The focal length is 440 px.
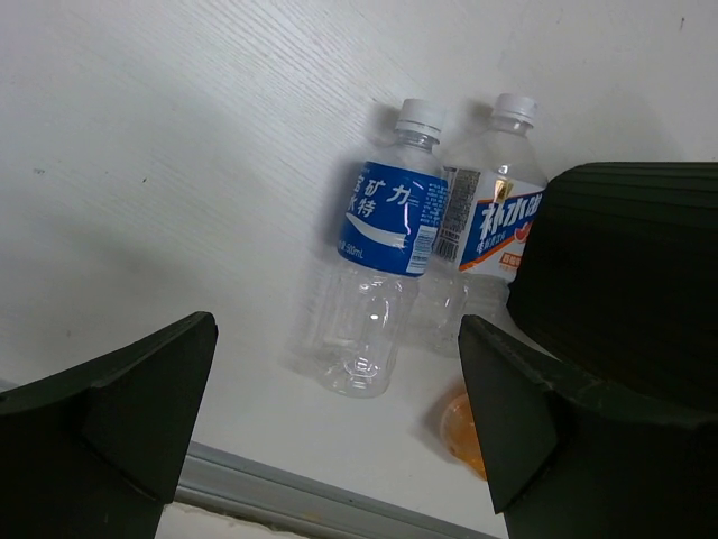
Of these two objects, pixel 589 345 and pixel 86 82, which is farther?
pixel 589 345

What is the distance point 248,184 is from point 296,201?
1.41 inches

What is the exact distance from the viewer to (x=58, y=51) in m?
0.24

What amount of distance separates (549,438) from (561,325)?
0.29m

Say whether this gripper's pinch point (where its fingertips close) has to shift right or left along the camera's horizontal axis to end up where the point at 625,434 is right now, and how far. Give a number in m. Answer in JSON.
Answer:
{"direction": "right", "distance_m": 0.043}

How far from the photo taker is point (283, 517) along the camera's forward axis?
405 millimetres

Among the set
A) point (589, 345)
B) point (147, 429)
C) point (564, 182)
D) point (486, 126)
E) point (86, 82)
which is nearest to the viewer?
point (147, 429)

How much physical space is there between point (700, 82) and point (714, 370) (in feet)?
1.09

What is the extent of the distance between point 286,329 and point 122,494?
0.25 meters

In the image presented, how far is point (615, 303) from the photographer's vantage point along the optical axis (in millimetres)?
290

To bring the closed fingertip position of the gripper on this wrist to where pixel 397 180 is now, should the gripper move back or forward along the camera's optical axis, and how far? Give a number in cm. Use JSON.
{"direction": "forward", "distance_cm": 12.9}

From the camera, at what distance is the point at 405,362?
39.4 centimetres

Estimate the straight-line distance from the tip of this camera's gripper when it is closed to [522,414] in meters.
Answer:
0.07

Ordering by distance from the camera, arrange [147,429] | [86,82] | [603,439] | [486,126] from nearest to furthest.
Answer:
[603,439], [147,429], [86,82], [486,126]

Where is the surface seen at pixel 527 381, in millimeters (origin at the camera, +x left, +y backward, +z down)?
(-37, -91, 22)

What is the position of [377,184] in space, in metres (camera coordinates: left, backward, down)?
(-0.017, -0.283, -0.057)

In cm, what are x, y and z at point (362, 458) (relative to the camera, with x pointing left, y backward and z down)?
(-1.2, -41.1, 17.3)

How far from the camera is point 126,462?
0.309ft

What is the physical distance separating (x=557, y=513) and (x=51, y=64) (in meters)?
0.31

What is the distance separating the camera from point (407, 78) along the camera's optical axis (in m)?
0.32

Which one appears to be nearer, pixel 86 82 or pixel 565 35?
pixel 86 82

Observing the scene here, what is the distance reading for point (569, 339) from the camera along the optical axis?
13.14 inches

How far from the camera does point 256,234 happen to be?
1.031ft

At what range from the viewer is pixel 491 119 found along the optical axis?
32.2 cm

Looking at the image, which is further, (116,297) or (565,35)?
(565,35)

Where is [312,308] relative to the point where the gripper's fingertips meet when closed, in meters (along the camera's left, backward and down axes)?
(0.025, -0.197, 0.010)

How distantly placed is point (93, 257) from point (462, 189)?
0.827 ft
